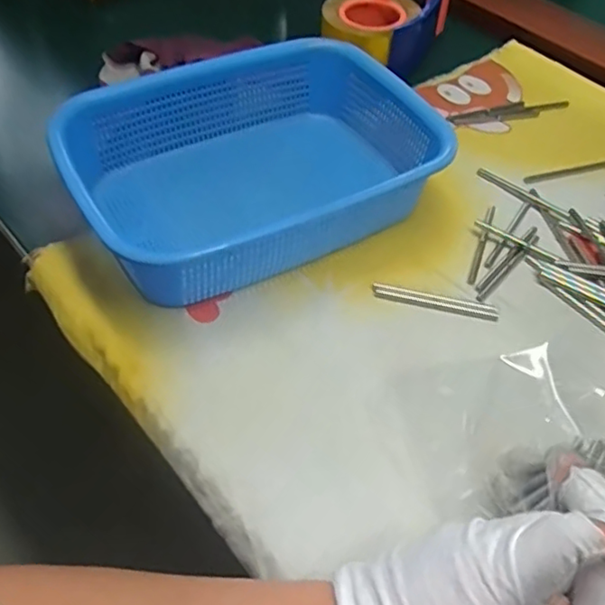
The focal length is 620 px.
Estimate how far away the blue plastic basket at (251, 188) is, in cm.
49.4
